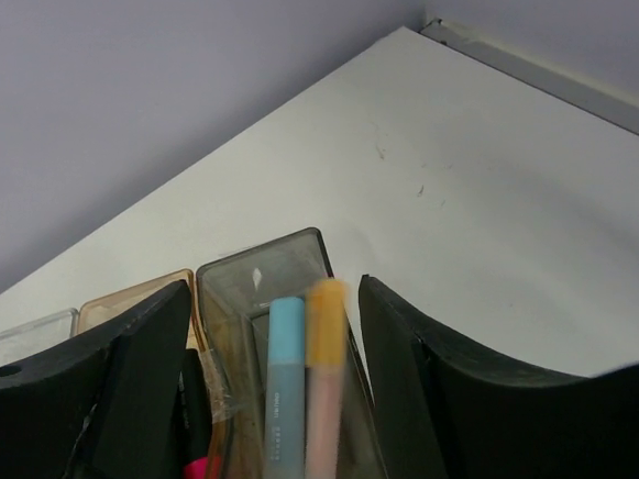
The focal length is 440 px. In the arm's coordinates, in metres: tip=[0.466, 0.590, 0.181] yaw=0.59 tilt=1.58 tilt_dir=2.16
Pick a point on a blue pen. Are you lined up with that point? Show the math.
Blue pen: at (283, 472)
Spot straight below the gripper: (339, 405)
Offset right in the picture: about -0.034 m
Offset up in the picture: about -0.030 m
Picture right, in the arm's axes = (cos(yaw), sin(yaw)) = (cos(0.59), sin(0.59)) = (0.831, 0.556)
Picture up, in the arm's axes = (-sin(yaw), cos(yaw)) = (-0.556, 0.831)
Move = offset right * picture right + offset up * picture up = -0.034 * (0.831, 0.556) + (-0.030) * (-0.556, 0.831) = (-0.012, -0.044) m
Target = tip + move = (0.466, 0.590) + (-0.012, -0.044) = (0.454, 0.546) m
Length of the move = sqrt((-0.012)^2 + (-0.044)^2) = 0.046 m
Lined up (within 0.02 m)? 0.046 >= 0.02, so no
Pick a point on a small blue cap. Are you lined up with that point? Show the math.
Small blue cap: at (285, 344)
Spot straight below the gripper: (339, 405)
Offset right in the picture: about -0.029 m
Offset up in the picture: about 0.038 m
Picture right, in the arm's axes = (cos(yaw), sin(yaw)) = (cos(0.59), sin(0.59)) = (0.831, 0.556)
Picture up, in the arm's axes = (-sin(yaw), cos(yaw)) = (-0.556, 0.831)
Move = offset right * picture right + offset up * picture up = -0.029 * (0.831, 0.556) + 0.038 * (-0.556, 0.831) = (-0.045, 0.015) m
Target = tip + move = (0.466, 0.590) + (-0.045, 0.015) = (0.421, 0.605) m
Length of the move = sqrt((-0.045)^2 + 0.015^2) = 0.047 m
Lined up (within 0.02 m)? 0.047 >= 0.02, so no
